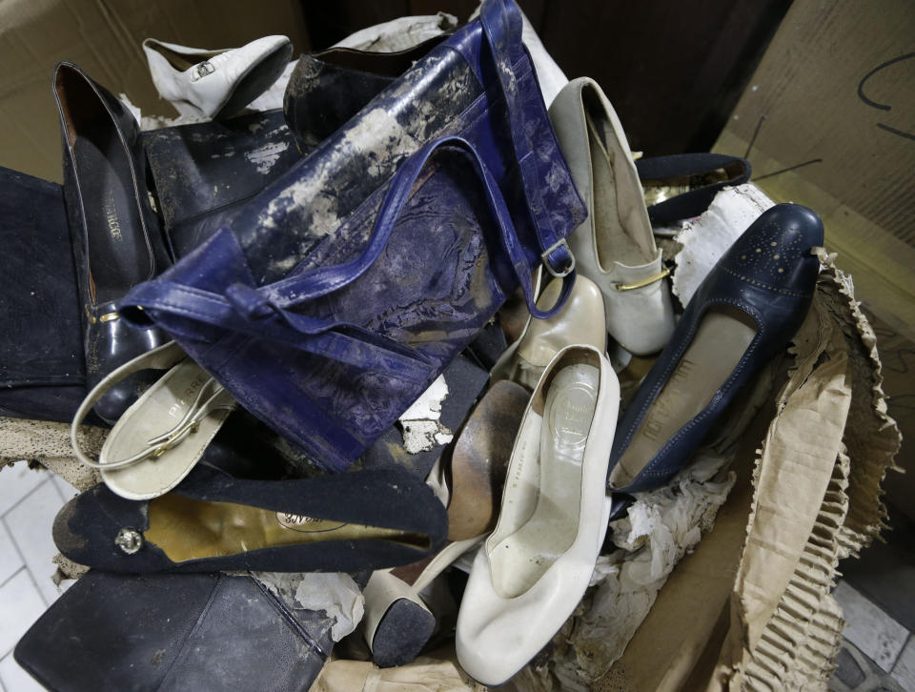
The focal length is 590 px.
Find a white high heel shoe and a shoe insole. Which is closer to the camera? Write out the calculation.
White high heel shoe: pixel (612, 220), depth ≈ 44.0 cm
Shoe insole: pixel (249, 530), depth ≈ 37.8 cm
Comparison: 37.8 < 44.0
Closer: shoe insole
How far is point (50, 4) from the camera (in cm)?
39.9
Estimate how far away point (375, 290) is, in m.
0.315
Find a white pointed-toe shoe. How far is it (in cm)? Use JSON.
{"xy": [542, 519], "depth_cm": 41.7}
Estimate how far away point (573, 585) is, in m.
0.353
